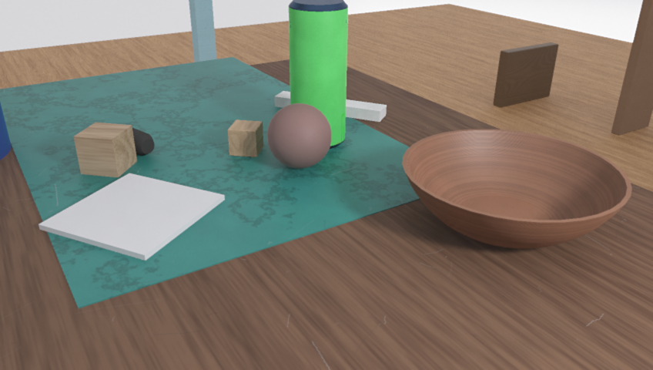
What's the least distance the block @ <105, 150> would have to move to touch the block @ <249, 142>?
8cm

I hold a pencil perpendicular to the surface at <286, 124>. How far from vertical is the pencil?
51 deg

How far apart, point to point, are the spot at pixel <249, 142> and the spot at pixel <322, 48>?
11cm

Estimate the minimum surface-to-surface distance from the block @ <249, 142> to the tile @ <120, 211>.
8cm

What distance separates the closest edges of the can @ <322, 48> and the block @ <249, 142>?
3cm

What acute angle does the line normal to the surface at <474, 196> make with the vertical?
5 deg

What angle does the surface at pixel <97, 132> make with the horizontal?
0 deg

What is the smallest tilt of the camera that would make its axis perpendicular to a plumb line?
26 deg

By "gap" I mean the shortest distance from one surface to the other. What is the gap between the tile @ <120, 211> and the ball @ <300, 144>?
6cm

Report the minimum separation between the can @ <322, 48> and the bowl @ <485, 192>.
11cm

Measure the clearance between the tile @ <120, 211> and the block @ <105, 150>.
1cm

